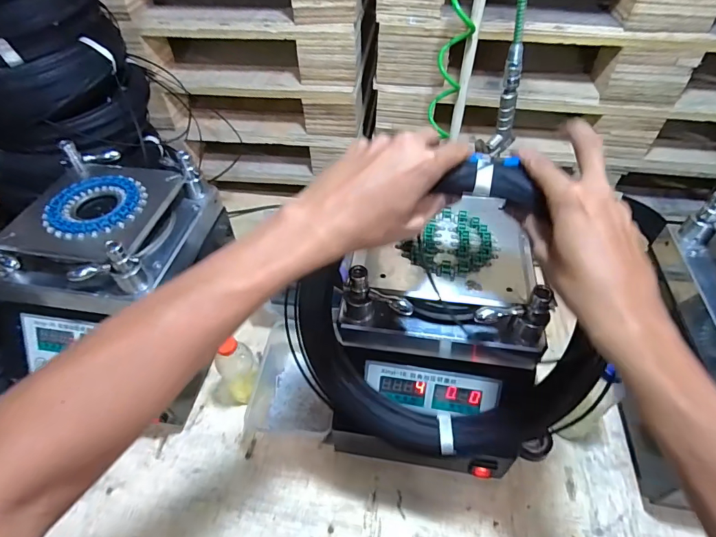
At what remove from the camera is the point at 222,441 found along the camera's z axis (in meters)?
0.592

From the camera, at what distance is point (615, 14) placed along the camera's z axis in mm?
732

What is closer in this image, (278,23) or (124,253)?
(124,253)

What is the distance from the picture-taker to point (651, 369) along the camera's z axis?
25.8cm

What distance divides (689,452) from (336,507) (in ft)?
1.366

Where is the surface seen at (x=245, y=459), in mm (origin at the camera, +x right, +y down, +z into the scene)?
(-157, 266, 571)

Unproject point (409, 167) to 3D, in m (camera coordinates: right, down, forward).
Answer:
(0.038, -0.073, 0.297)

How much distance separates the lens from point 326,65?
0.839m

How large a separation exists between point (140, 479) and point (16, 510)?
0.399 m

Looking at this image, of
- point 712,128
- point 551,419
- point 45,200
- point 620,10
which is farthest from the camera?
point 712,128

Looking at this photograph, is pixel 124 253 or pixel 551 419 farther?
pixel 124 253

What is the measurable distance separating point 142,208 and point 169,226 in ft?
0.132

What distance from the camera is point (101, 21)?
719 mm

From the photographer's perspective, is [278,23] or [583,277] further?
[278,23]

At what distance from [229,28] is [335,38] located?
22.1 cm

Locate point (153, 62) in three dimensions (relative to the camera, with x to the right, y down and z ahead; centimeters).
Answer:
(-42.8, -43.0, 85.7)

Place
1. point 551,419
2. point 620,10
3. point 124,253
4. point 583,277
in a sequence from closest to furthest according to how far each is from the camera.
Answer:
point 583,277 → point 551,419 → point 124,253 → point 620,10

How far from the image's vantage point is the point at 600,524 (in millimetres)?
512

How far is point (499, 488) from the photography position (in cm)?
53.9

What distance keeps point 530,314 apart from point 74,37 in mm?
809

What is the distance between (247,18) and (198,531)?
2.939ft

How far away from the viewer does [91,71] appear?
678 mm

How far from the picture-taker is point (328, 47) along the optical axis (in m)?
0.804
